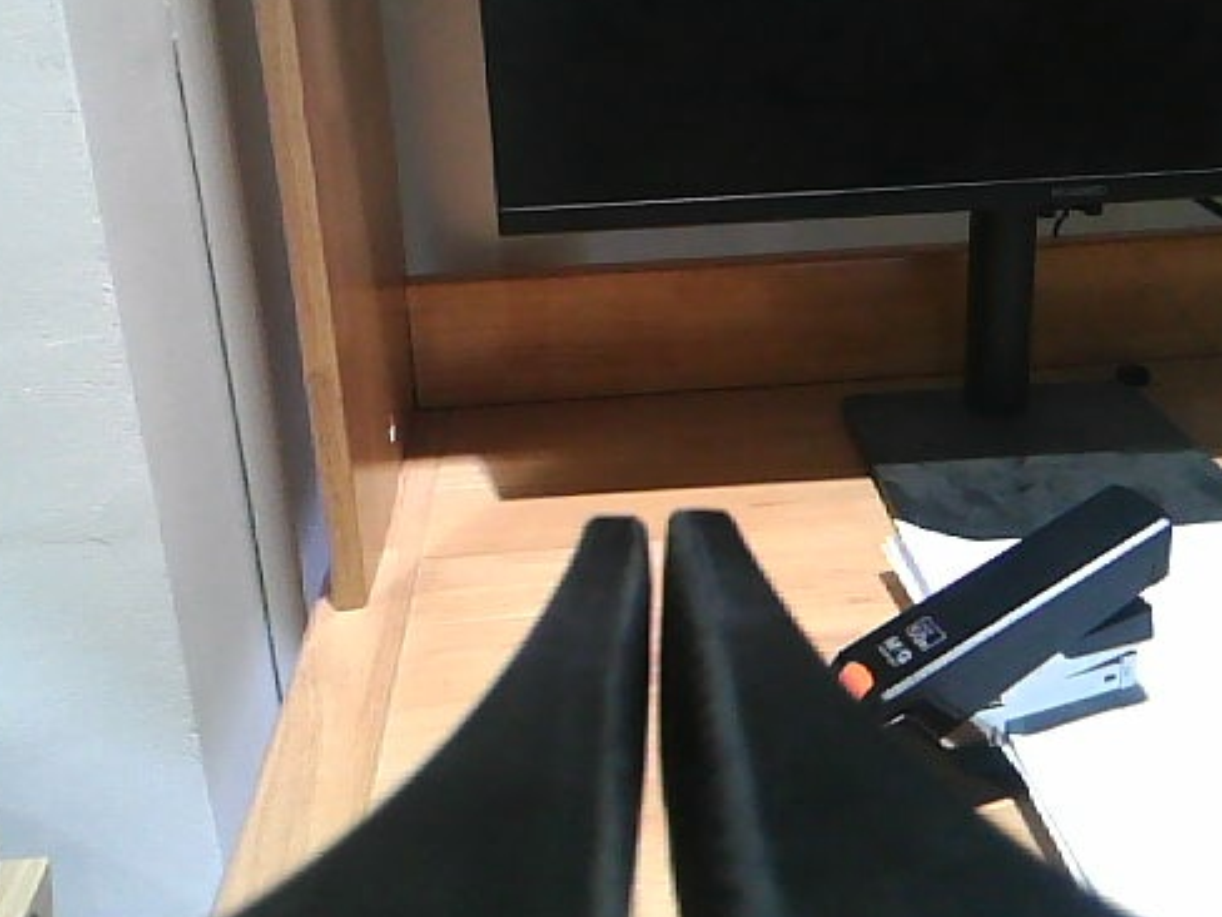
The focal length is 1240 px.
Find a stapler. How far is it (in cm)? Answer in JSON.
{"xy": [1020, 650], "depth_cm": 41.4}
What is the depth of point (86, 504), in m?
0.511
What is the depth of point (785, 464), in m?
0.661
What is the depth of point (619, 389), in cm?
75.1
